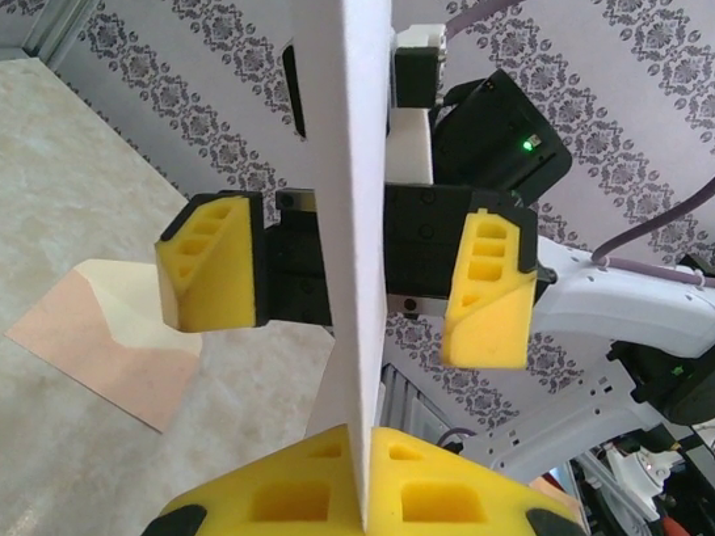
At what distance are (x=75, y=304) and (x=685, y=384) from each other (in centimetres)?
55.9

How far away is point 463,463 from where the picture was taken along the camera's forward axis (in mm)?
77

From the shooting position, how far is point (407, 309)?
0.242m

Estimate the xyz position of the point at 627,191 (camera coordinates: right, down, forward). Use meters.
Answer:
(0.383, -0.108, 0.723)

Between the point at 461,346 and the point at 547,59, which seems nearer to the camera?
the point at 461,346

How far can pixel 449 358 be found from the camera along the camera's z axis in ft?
0.494

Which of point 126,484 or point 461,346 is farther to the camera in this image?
point 126,484

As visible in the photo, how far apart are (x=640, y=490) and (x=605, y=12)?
4.070ft

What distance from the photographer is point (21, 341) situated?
44.1cm

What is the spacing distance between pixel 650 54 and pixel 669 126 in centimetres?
9.9

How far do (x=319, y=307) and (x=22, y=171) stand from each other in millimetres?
491

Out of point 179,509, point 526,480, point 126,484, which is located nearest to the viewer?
point 179,509

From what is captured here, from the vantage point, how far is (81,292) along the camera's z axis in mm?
519

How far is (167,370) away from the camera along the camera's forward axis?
53.6 cm

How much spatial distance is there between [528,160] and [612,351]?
11.40 inches

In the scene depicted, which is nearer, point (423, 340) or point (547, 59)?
point (547, 59)

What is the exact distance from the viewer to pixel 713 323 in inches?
15.38

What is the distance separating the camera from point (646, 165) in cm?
70.5

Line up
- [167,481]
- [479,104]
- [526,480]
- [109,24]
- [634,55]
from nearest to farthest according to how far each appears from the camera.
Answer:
[479,104] → [167,481] → [526,480] → [634,55] → [109,24]

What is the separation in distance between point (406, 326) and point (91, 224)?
495mm

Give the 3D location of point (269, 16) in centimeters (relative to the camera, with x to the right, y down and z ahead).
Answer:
(-12.1, -34.8, 70.9)

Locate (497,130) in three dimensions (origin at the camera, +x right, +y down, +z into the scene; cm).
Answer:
(7.3, -7.2, 26.8)

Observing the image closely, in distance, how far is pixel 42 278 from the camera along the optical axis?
496 millimetres
